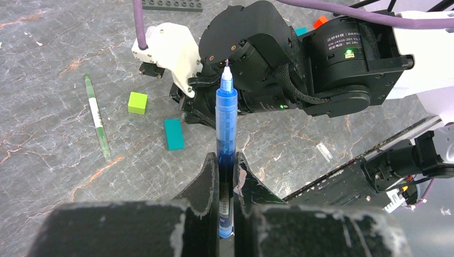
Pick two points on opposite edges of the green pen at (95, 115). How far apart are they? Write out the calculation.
True span ~ 14.3 cm
Edges: (85, 74), (108, 162)
Span in the image = sqrt((108 - 85)**2 + (162 - 74)**2) = 91 px
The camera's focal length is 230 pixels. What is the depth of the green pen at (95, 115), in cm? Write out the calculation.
Distance from the camera = focal length * true span / span in the image = 230 * 14.3 / 91 = 36.1 cm
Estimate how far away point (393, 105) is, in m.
0.63
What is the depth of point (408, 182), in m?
0.53
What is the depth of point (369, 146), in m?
0.54
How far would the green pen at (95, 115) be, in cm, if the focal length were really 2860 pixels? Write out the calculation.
Distance from the camera = focal length * true span / span in the image = 2860 * 14.3 / 91 = 449.4 cm
